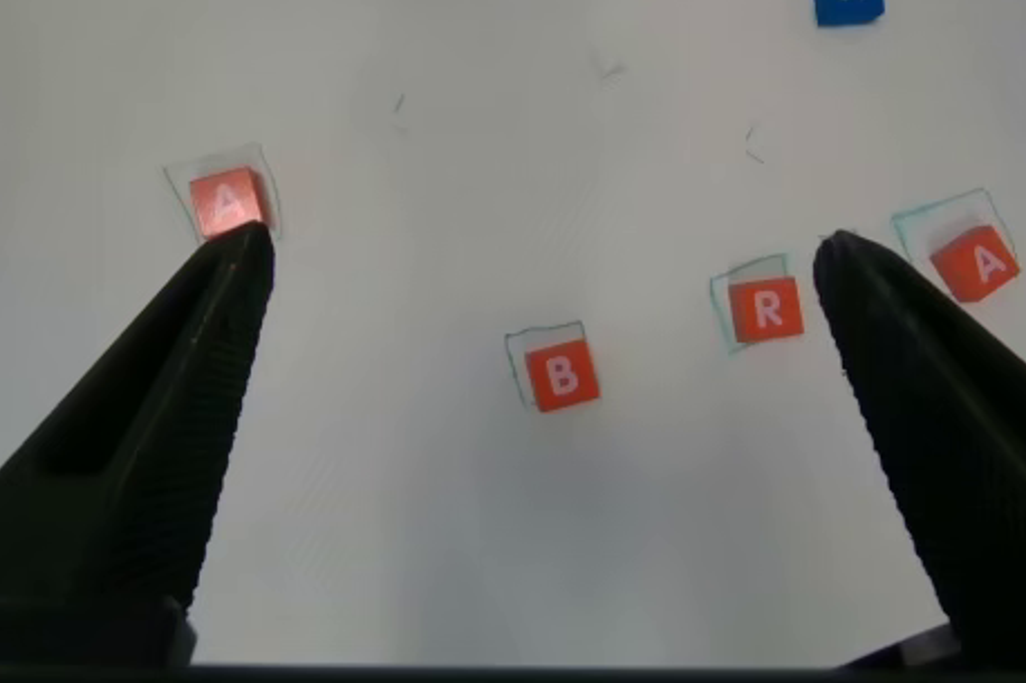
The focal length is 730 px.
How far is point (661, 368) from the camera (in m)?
0.367
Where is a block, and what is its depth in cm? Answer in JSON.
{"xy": [975, 265], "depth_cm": 36.7}
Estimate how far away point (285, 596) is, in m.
0.346
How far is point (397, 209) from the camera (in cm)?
36.6
